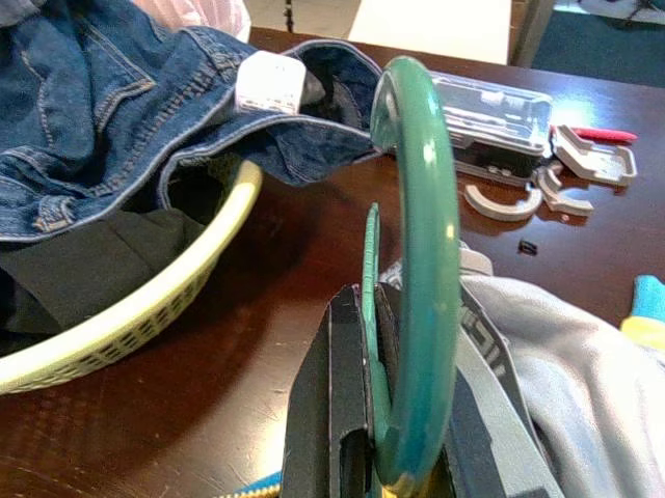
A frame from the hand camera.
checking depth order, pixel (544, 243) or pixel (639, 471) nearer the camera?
pixel (639, 471)
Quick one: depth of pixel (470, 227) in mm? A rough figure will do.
350
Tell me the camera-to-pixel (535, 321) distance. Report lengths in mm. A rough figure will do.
213
